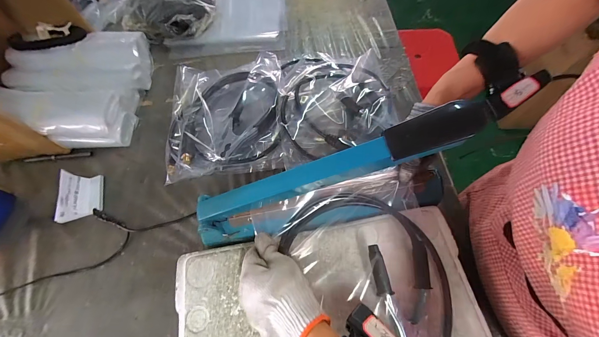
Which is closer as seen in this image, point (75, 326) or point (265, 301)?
point (265, 301)

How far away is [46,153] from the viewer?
50.8 cm

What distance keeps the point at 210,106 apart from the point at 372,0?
0.558m

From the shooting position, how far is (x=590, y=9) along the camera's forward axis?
27.0cm

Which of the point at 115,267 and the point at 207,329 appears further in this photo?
the point at 115,267

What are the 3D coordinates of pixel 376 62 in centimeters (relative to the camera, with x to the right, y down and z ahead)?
(18.6, -25.4, 60.6)

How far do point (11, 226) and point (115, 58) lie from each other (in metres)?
0.377

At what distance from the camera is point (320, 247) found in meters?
0.374

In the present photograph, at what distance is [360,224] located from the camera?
15.12 inches

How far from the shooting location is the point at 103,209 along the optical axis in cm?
47.1

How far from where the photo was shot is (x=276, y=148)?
1.579 feet

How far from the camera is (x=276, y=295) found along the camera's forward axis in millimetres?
275

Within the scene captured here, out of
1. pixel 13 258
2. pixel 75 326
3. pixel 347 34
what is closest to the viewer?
pixel 75 326

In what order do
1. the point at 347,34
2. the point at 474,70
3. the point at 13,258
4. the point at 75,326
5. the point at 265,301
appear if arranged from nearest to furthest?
the point at 265,301 → the point at 474,70 → the point at 75,326 → the point at 13,258 → the point at 347,34

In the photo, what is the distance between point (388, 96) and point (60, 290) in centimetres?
69.3

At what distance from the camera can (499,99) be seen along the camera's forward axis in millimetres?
328

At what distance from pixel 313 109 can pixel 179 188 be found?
312mm

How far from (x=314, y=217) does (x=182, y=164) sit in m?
0.273

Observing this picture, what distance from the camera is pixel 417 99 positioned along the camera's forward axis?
0.590 metres

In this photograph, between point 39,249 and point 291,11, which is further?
point 291,11

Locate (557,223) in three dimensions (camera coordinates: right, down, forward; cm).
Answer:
(20.6, 4.4, 20.1)

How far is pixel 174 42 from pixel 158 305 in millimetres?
612

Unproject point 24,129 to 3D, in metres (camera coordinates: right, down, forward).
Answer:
(-0.488, -0.069, 0.447)
